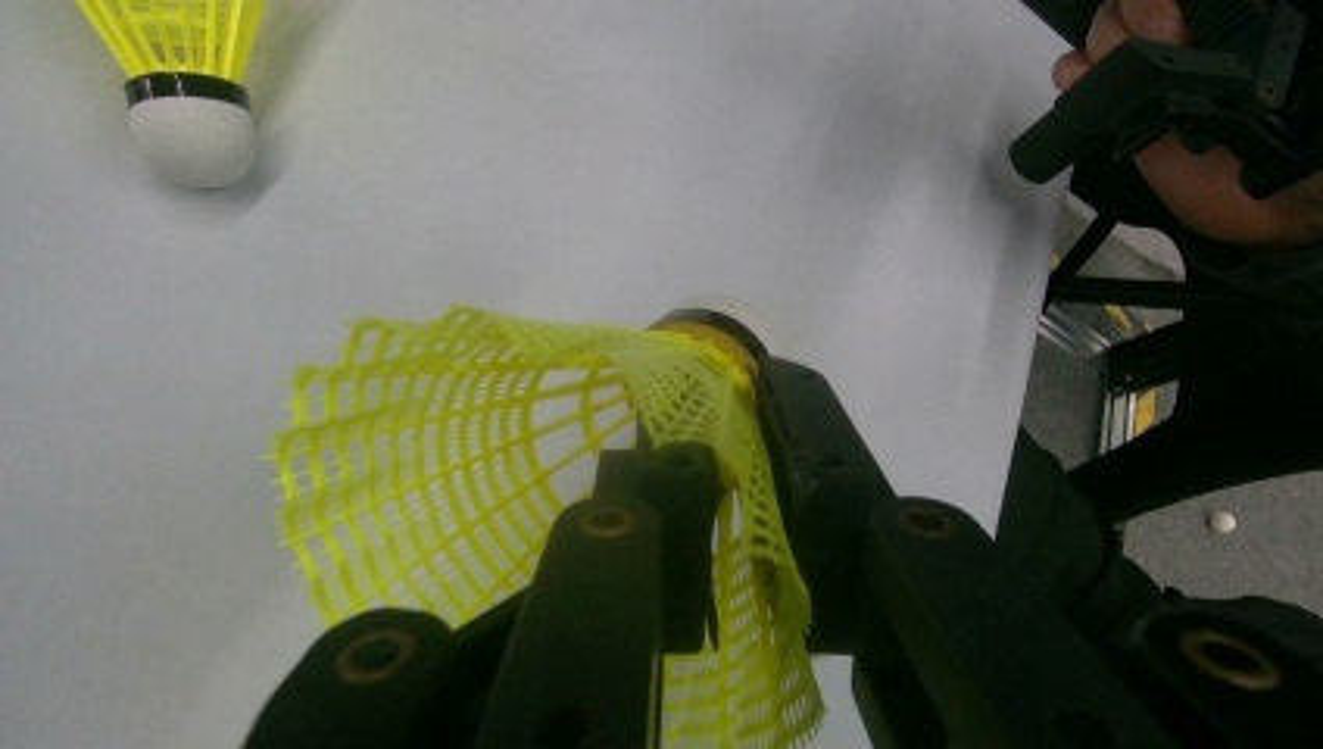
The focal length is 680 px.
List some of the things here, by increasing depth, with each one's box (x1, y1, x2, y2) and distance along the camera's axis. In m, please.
small white ball: [128, 97, 256, 187], 0.166 m
black chair: [1045, 153, 1323, 521], 0.413 m
small white ball: [1208, 512, 1236, 534], 1.344 m

